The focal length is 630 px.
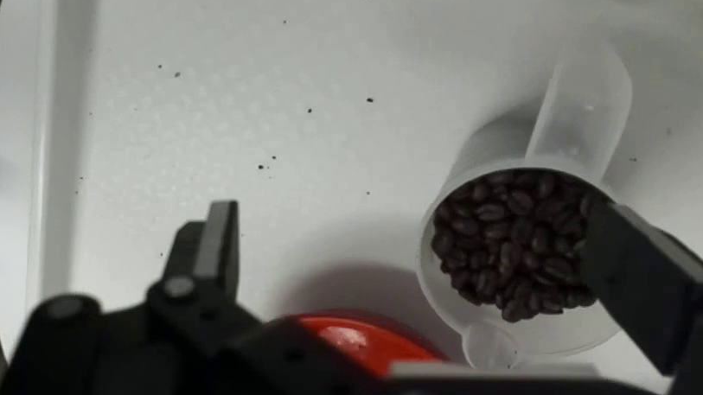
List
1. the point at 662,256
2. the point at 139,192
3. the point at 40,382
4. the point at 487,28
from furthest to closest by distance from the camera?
the point at 139,192 > the point at 487,28 > the point at 662,256 > the point at 40,382

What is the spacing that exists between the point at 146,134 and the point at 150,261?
9.0 centimetres

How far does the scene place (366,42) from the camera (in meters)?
0.318

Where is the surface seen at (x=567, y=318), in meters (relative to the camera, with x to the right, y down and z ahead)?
(0.090, 0.050, 0.282)

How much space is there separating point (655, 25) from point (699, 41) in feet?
0.064

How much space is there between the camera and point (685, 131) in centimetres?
30.5

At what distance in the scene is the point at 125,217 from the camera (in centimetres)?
40.0

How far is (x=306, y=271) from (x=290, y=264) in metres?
0.011

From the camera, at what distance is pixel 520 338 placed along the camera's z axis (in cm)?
28.4

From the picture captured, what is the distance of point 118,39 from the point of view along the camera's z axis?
1.146 ft

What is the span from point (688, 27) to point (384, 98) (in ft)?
0.450

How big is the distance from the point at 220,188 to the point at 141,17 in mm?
108

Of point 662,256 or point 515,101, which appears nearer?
point 662,256

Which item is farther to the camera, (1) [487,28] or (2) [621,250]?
(1) [487,28]

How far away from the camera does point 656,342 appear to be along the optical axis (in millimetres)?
140

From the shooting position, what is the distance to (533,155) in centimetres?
24.3

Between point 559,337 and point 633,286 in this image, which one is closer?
point 633,286

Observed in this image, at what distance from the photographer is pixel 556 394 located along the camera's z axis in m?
0.099

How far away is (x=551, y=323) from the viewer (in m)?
0.283

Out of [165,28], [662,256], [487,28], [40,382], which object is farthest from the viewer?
[165,28]

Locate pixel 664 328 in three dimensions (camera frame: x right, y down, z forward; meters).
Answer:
(0.063, 0.026, 0.138)

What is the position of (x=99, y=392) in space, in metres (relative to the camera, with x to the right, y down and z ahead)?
(-0.042, 0.032, 0.103)

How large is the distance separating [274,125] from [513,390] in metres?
0.267
